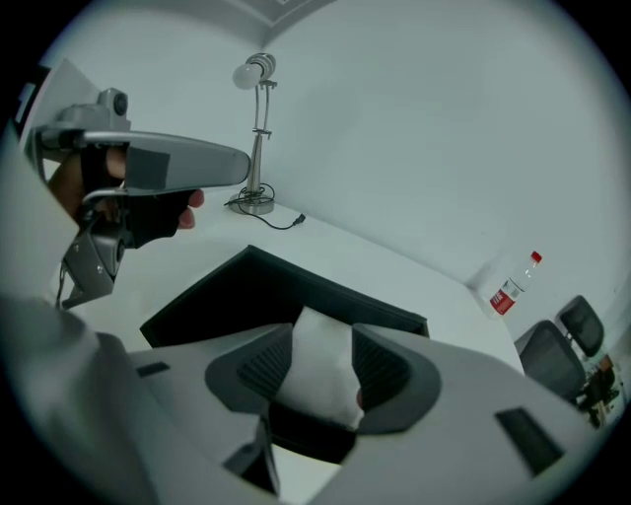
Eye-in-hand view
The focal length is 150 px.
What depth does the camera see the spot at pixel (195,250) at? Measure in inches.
about 10.1 inches
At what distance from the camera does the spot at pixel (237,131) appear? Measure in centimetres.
about 50.2 centimetres
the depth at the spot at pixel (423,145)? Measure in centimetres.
about 29.6 centimetres
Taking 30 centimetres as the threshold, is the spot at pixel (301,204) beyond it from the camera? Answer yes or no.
yes
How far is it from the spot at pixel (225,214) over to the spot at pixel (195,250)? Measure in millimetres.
about 181 millimetres
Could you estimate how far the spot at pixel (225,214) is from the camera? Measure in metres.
about 0.398 metres
